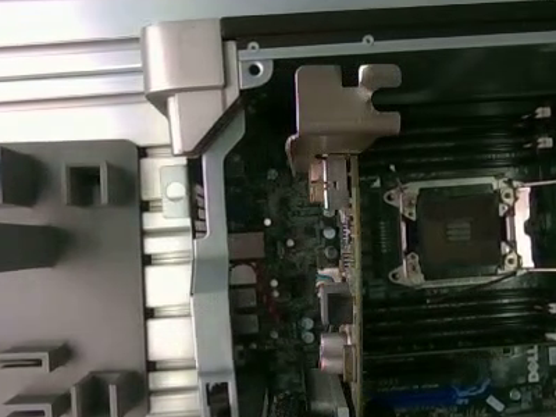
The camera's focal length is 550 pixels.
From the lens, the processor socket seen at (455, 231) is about 382 mm away.
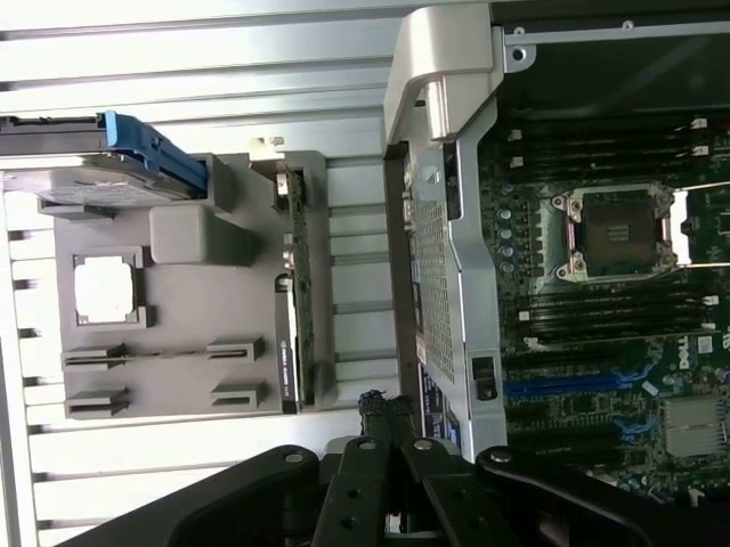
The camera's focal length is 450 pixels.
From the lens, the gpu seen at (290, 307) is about 287 mm away.
